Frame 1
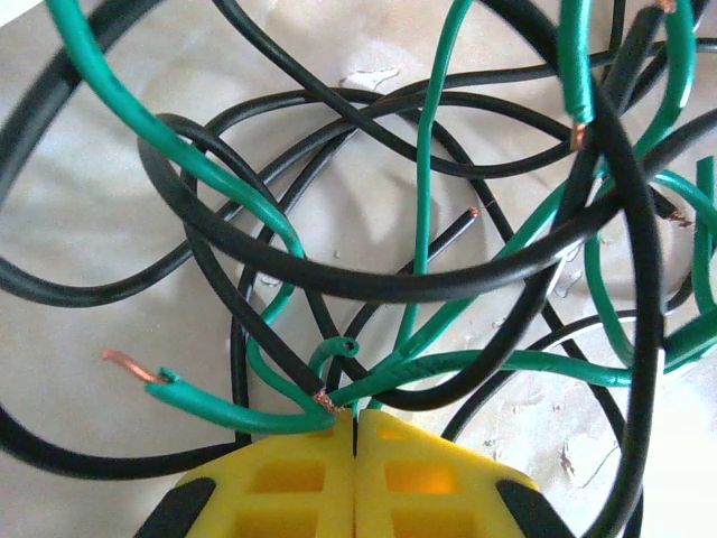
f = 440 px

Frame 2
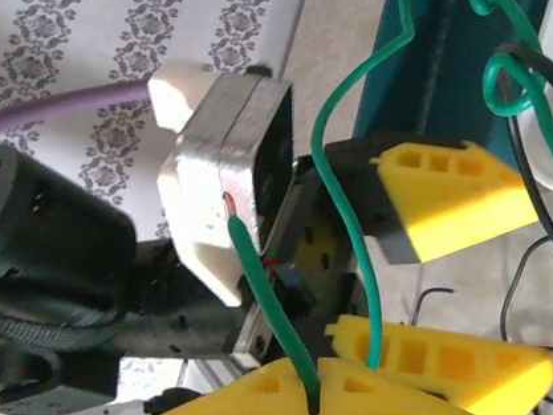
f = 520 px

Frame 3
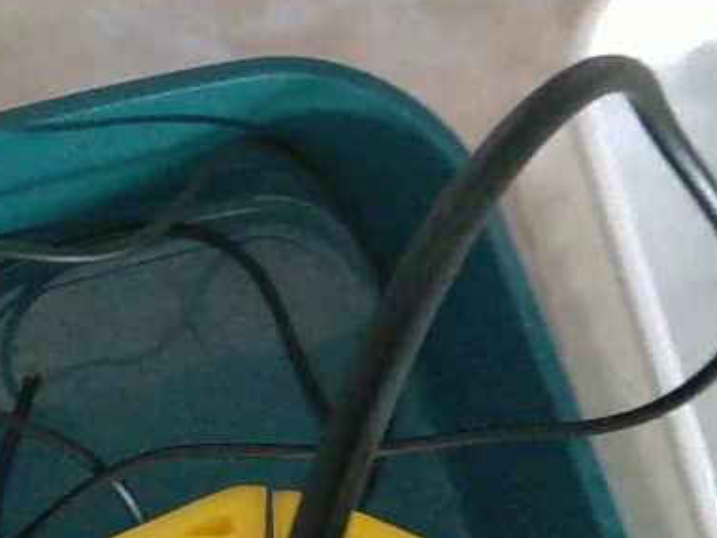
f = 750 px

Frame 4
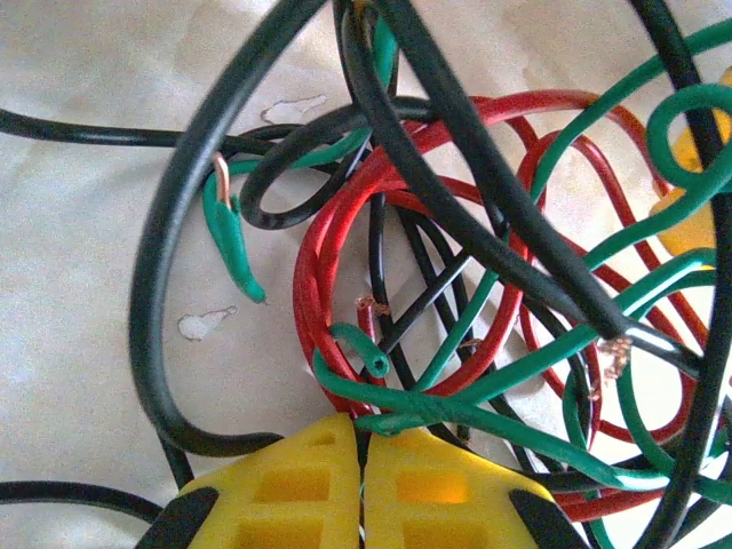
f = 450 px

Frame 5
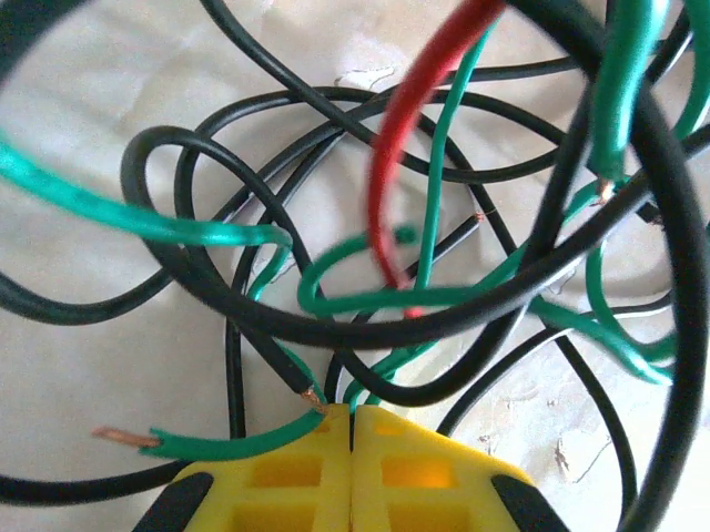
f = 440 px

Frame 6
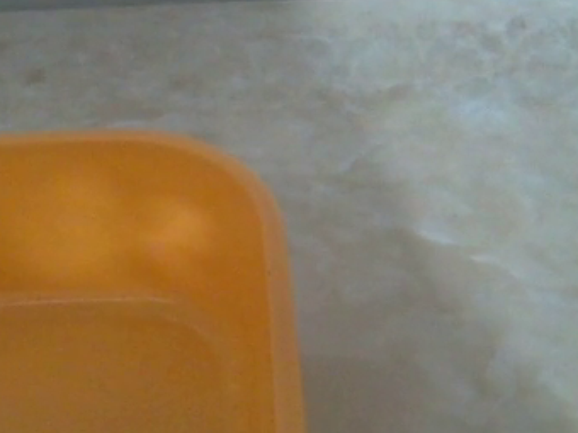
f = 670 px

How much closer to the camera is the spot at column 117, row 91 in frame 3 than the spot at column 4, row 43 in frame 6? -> 224 mm
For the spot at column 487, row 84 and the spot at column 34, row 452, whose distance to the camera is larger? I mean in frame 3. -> the spot at column 487, row 84
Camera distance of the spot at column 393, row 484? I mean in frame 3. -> roughly 213 mm
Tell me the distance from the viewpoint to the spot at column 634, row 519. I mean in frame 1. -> roughly 119 mm
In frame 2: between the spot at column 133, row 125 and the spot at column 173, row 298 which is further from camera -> the spot at column 133, row 125
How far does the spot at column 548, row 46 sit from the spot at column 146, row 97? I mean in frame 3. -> roughly 158 mm
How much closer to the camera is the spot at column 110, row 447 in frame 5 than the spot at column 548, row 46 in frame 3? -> 181 mm
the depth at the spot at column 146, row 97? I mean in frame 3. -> roughly 163 mm
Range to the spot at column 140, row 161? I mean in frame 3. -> roughly 185 mm
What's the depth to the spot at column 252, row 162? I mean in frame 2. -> roughly 141 mm
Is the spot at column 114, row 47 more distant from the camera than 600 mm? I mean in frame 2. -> yes
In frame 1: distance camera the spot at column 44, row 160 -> roughly 87 mm
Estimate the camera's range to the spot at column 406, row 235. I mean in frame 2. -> roughly 221 mm
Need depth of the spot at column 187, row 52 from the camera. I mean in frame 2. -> roughly 813 mm
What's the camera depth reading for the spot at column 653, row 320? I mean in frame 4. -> roughly 122 mm
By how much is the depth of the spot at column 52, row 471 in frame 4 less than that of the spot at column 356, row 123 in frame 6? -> 239 mm
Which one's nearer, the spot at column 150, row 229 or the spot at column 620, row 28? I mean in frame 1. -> the spot at column 150, row 229
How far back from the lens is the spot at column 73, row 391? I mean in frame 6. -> roughly 201 mm
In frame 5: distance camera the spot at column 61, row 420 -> roughly 84 mm
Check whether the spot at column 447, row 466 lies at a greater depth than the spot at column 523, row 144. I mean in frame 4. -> no
